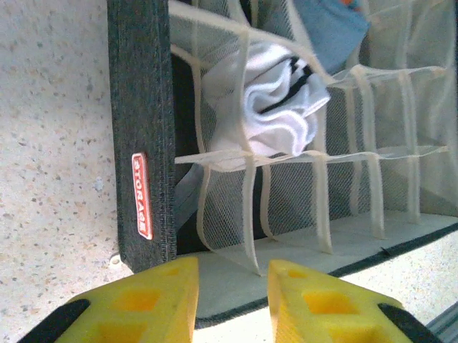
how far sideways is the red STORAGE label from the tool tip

Left 49 millimeters.

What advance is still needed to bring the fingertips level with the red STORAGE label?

Approximately 58 millimeters.

